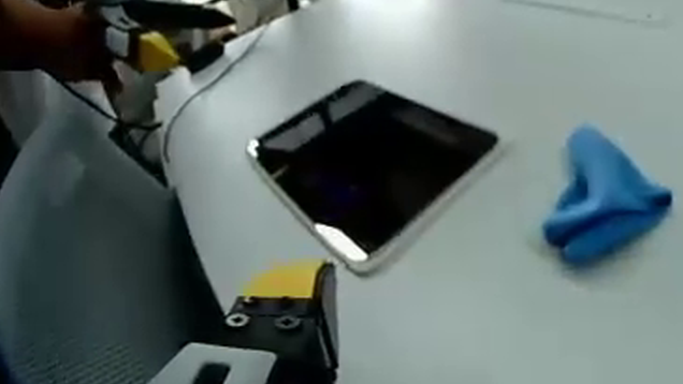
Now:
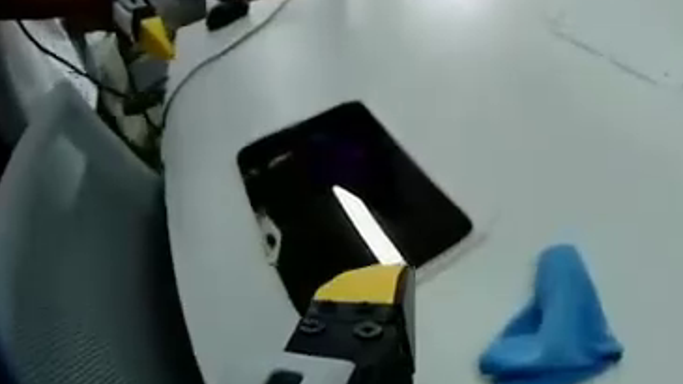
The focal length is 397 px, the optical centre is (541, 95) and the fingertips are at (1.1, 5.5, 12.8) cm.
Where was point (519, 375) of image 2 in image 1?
[584, 226]
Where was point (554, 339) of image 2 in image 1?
[607, 189]
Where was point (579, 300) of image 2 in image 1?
[616, 162]
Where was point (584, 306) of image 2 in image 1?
[623, 166]
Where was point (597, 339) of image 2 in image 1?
[645, 189]
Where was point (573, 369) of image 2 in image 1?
[632, 214]
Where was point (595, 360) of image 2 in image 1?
[650, 205]
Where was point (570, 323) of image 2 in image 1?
[616, 177]
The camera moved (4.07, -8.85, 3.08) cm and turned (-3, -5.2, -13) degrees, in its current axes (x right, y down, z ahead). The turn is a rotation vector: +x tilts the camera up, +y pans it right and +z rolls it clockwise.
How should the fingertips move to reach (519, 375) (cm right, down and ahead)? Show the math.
Same point in image 1: (584, 226)
Lens distortion: too large to triangulate
Estimated depth ~ 18.2 cm
Right of the camera ~ -1.2 cm
Down from the camera ~ 15.7 cm
Offset = (right, down, depth) - fingertips = (-1.2, 15.7, 18.2) - (1.1, 5.5, 12.8) = (-2.3, 10.2, 5.4) cm
Between the fingers? no
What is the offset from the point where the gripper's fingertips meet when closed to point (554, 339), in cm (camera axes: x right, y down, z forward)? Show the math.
Same point in image 1: (607, 189)
Lens distortion: too large to triangulate
Estimated depth ~ 20.2 cm
Right of the camera ~ 0.8 cm
Down from the camera ~ 14.4 cm
Offset = (right, down, depth) - fingertips = (0.8, 14.4, 20.2) - (1.1, 5.5, 12.8) = (-0.3, 8.9, 7.4) cm
Between the fingers? no
